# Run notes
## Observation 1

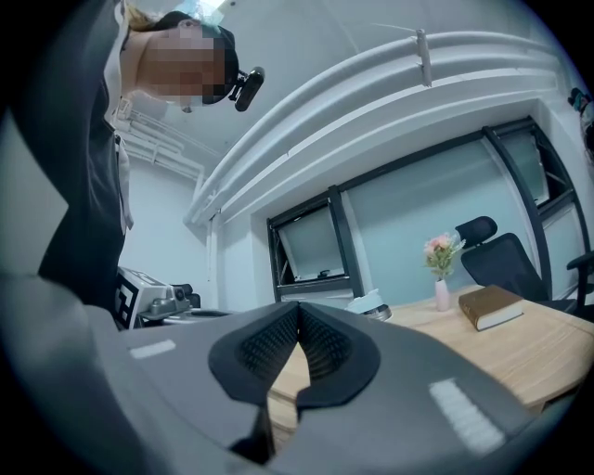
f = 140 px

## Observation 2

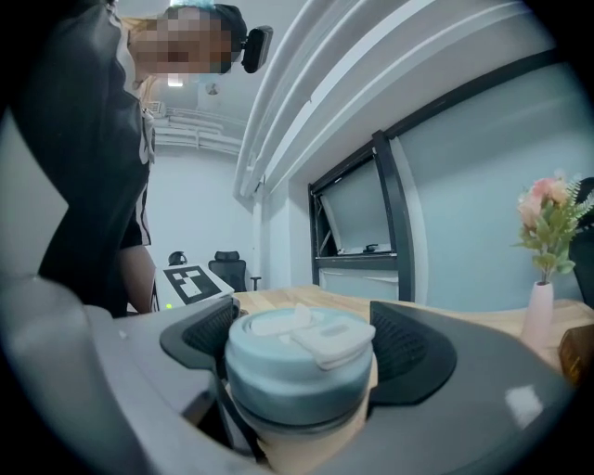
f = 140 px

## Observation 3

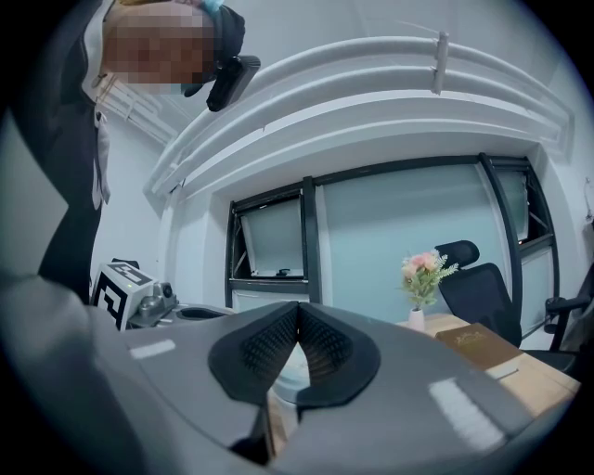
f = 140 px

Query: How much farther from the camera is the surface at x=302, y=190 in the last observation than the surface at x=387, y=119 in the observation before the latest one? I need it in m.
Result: 0.51
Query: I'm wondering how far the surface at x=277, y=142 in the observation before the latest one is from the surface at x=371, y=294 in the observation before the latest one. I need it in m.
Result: 1.50
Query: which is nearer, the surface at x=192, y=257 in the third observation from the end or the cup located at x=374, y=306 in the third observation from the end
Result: cup located at x=374, y=306 in the third observation from the end
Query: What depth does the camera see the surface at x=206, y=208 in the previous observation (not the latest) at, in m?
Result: 1.96
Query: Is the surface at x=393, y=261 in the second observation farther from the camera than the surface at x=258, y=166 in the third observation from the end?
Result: no
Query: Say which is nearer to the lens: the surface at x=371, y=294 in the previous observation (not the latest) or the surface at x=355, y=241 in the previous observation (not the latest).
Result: surface at x=371, y=294 in the previous observation (not the latest)
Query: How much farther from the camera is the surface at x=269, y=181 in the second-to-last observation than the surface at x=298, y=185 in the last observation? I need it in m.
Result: 0.67
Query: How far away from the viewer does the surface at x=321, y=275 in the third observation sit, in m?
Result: 1.02
